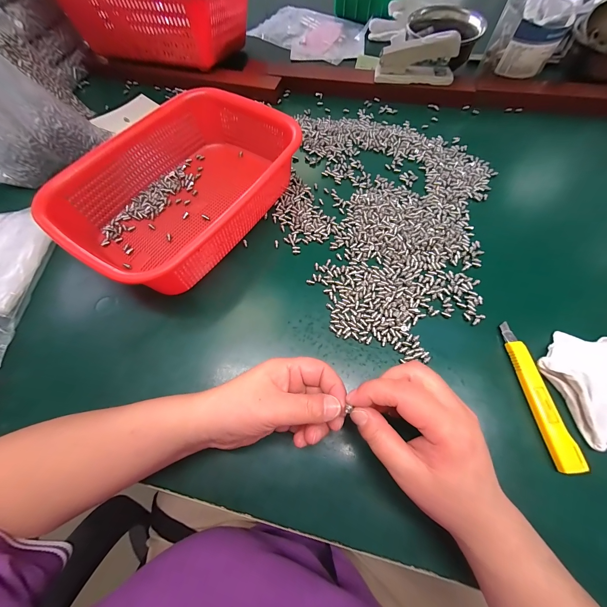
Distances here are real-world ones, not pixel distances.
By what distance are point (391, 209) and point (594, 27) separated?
0.485 metres

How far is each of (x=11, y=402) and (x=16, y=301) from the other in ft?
0.378

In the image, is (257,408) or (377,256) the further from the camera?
(377,256)

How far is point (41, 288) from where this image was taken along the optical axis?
1.058 ft

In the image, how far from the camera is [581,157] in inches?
20.41

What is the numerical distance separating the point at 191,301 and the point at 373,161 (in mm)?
331

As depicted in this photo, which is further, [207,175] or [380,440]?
[207,175]

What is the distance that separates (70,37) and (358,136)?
54.8cm

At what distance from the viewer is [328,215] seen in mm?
350

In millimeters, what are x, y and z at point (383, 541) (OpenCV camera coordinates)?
(66, 196, 211)

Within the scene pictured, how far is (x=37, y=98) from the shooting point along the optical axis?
1.089 feet

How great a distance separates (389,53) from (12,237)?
587 millimetres

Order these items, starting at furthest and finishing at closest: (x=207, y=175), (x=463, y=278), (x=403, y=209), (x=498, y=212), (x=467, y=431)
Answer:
(x=498, y=212) → (x=207, y=175) → (x=403, y=209) → (x=463, y=278) → (x=467, y=431)

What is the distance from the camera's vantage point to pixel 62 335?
0.961 feet

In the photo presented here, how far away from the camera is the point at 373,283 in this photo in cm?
30.2

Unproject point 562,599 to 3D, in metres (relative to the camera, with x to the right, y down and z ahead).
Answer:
(0.154, 0.176, 0.152)

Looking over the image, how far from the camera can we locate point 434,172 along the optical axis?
369 mm

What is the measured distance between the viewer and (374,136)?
0.403m

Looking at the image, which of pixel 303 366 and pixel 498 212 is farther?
pixel 498 212

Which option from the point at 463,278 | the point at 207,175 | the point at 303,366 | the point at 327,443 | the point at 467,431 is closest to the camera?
the point at 467,431

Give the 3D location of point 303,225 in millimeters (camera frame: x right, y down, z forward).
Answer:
(0, -104, 341)

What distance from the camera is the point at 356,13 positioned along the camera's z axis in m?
0.549

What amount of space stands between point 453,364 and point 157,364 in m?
0.324
